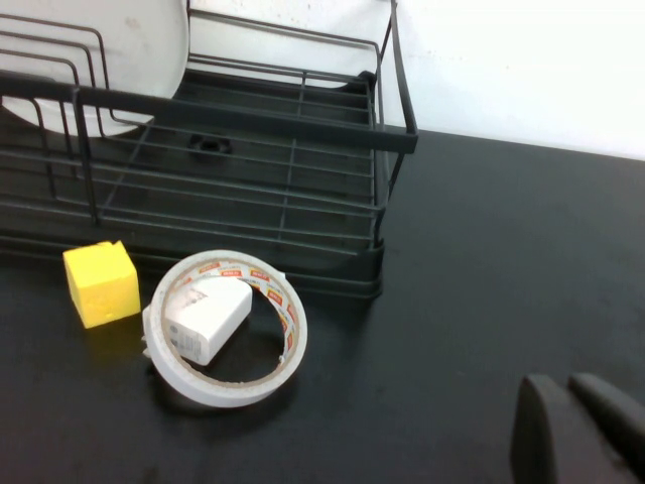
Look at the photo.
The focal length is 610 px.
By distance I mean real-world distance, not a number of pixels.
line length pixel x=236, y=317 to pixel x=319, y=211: 144 millimeters
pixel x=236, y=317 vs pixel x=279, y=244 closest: Pixel x=236, y=317
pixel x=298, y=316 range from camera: 387 millimeters
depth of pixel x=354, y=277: 451 millimeters
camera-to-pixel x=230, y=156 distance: 546 millimeters
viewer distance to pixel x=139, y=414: 351 millimeters
